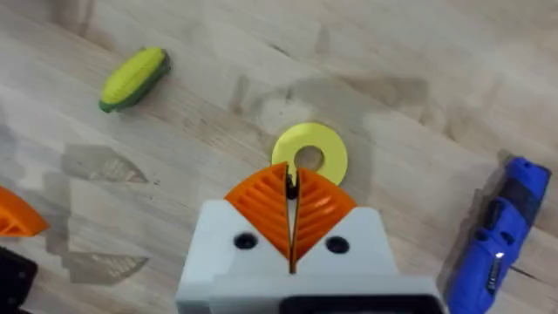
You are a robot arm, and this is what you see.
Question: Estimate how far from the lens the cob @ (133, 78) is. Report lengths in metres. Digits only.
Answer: 0.350

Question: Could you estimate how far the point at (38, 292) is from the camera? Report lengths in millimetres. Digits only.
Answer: 424

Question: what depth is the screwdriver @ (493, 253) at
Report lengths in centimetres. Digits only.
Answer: 37.9

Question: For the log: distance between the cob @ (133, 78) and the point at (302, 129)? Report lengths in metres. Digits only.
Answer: 0.196

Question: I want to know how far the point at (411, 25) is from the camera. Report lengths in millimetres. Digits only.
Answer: 373

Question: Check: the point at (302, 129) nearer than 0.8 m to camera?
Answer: Yes.

